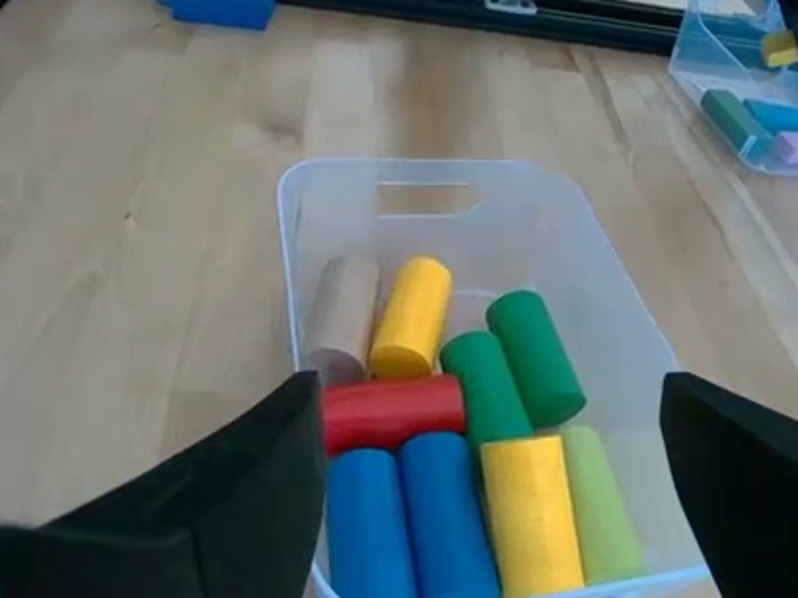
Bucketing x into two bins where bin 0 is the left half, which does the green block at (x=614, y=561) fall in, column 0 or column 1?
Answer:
column 1
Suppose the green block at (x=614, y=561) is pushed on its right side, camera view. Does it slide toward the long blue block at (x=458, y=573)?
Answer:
yes
